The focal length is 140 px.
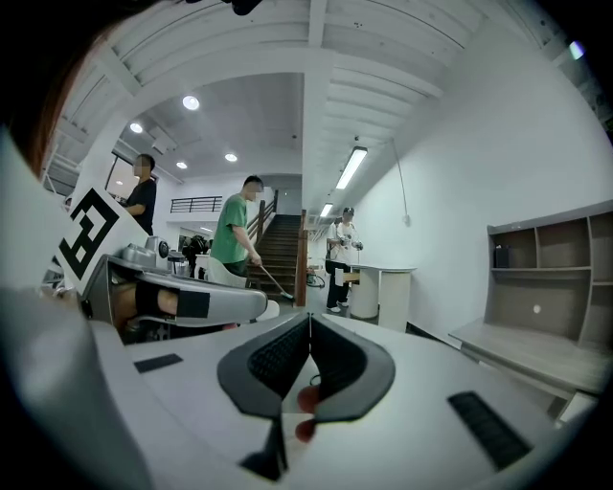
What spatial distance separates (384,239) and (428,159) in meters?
1.259

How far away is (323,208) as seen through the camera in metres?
4.055

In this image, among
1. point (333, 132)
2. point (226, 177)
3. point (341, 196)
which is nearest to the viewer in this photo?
point (333, 132)

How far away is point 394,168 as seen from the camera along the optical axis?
175.8 centimetres

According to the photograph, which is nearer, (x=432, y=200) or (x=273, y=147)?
(x=432, y=200)

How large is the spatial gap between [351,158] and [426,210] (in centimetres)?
119.2

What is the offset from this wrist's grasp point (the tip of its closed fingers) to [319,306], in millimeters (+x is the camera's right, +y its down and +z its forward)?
(146, 968, 2187)

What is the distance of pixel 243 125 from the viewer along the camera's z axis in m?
3.770

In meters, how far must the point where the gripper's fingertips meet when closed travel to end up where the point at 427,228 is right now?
1.655

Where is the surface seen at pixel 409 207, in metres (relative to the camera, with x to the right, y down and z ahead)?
(1.173, -0.453, 1.511)

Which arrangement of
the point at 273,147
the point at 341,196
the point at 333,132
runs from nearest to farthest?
the point at 333,132 → the point at 341,196 → the point at 273,147

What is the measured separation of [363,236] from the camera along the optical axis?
287.6 centimetres

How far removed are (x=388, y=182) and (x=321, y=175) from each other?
1429 millimetres

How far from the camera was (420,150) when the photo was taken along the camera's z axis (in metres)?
1.206

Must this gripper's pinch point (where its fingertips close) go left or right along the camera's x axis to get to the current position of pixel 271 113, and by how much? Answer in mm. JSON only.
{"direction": "left", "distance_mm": 1182}

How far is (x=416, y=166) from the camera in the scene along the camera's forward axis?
4.358 ft

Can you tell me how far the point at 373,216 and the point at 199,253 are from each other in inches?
127.63

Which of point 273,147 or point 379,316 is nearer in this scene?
point 379,316

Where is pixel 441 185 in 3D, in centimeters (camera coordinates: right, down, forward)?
(120.7, -55.8, 102.3)

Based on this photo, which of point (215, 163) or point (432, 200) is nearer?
point (432, 200)

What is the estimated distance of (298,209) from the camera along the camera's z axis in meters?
5.886

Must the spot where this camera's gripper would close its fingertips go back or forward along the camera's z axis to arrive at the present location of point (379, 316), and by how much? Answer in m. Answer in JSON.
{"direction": "forward", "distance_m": 1.180}

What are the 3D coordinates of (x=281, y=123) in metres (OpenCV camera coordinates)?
(-0.969, -3.937, 3.858)

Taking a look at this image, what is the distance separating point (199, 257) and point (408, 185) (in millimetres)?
3399

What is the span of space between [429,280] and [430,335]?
0.542 meters

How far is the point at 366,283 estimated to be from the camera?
179.1cm

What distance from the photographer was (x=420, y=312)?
1.227 metres
